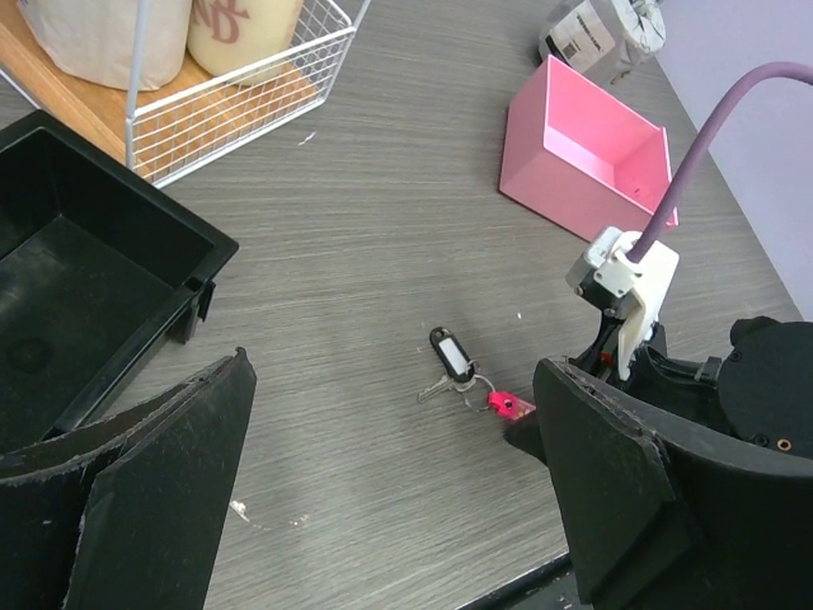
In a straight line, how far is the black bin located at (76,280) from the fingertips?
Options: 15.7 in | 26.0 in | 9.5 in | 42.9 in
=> 9.5 in
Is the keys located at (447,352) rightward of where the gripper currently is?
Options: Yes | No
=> Yes
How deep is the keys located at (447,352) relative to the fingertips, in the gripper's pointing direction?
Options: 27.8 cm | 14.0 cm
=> 14.0 cm
